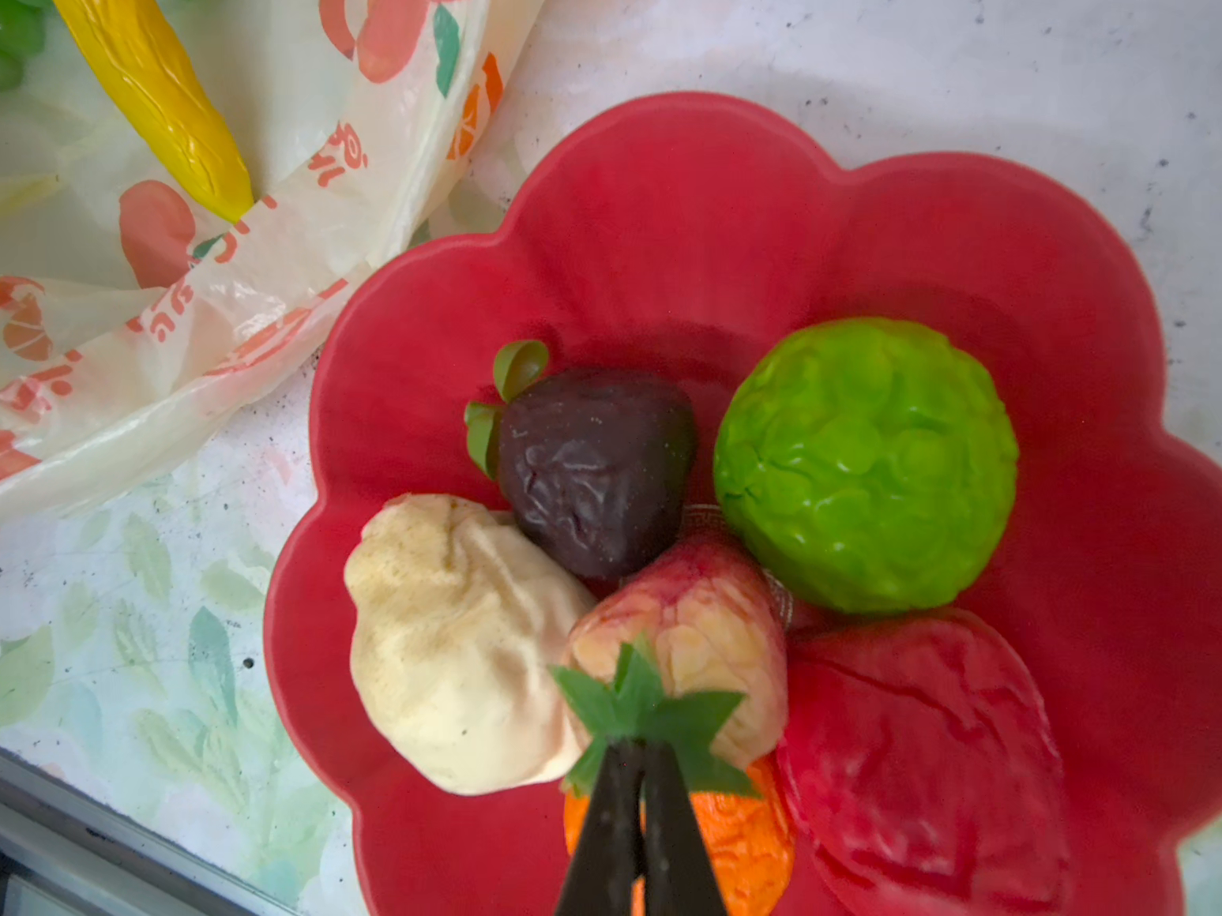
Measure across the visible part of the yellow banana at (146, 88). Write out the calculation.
Physical size: about 2.6 cm
Edge pixels: (117, 105), (191, 64)
Apparent size = sqrt((191 - 117)^2 + (105 - 64)^2) = 85 px
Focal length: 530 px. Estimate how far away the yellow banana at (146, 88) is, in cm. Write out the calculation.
Depth = focal length * physical size / apparent size = 530 * 2.6 / 85 = 16.2 cm
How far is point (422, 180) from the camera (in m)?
0.156
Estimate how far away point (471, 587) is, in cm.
12.9
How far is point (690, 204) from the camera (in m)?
0.142
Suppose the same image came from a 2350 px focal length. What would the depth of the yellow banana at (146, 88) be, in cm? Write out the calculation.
Depth = focal length * physical size / apparent size = 2350 * 2.6 / 85 = 71.9 cm
